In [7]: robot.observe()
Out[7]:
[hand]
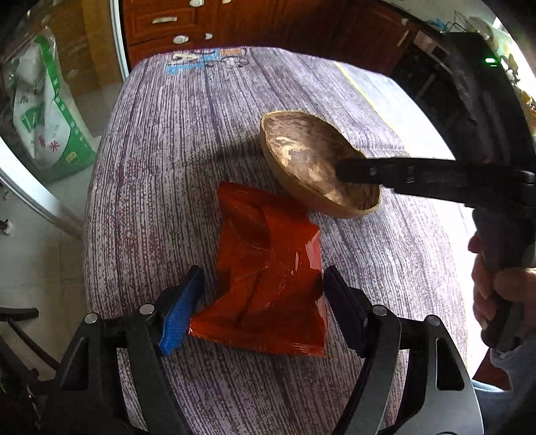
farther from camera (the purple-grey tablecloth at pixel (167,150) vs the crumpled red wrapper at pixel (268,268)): the purple-grey tablecloth
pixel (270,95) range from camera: 21 cm
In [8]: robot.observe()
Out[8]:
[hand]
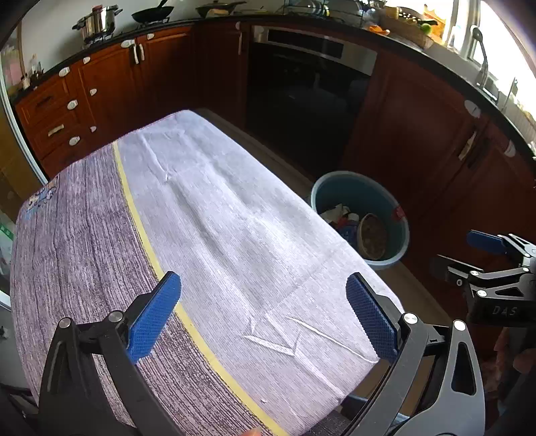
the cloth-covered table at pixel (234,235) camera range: 26 cm
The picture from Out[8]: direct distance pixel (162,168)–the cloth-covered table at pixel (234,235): 19 cm
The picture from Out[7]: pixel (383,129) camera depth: 23 cm
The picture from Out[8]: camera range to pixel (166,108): 114 cm
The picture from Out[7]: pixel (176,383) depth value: 9 cm
